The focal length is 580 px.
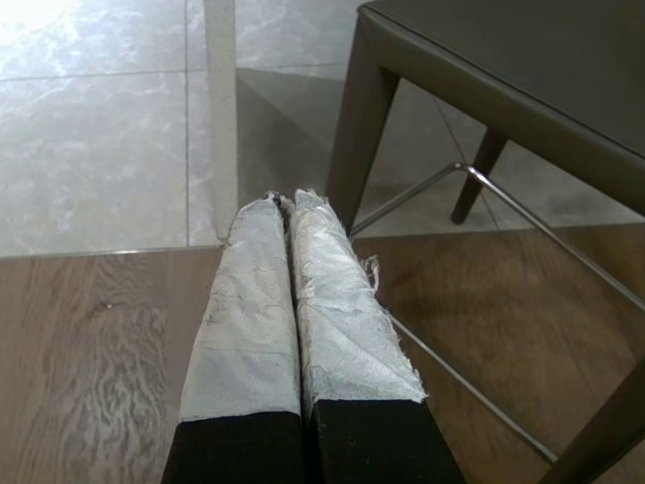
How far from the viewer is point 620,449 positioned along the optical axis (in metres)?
0.658

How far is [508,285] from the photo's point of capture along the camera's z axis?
1.136m

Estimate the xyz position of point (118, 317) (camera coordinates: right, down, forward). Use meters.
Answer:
(-0.365, 0.135, 0.998)

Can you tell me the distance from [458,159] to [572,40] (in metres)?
0.772

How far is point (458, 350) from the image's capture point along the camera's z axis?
1.035 meters

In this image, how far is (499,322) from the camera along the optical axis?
42.54 inches

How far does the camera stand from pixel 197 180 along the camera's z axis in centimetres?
125.1

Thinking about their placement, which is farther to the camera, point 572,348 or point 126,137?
point 126,137

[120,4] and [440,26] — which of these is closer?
[440,26]

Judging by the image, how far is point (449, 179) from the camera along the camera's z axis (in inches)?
51.18

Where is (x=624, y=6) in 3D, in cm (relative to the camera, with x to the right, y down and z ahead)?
(28.9, -22.9, 61.9)

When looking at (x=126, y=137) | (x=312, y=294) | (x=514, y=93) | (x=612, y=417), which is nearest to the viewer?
(x=312, y=294)

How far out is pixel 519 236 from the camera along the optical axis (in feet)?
3.994

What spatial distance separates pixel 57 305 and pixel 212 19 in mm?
572

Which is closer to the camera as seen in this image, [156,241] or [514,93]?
[514,93]

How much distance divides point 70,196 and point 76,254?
0.538ft

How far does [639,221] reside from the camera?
1271 mm

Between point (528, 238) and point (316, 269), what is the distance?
117.2cm

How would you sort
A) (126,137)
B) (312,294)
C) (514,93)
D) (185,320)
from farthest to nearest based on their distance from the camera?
1. (126,137)
2. (185,320)
3. (514,93)
4. (312,294)

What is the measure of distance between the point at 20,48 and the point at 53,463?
3.885ft

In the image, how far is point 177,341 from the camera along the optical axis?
0.981 metres

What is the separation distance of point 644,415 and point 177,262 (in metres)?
0.768

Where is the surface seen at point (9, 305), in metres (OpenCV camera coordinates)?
(-0.567, 0.116, 0.983)
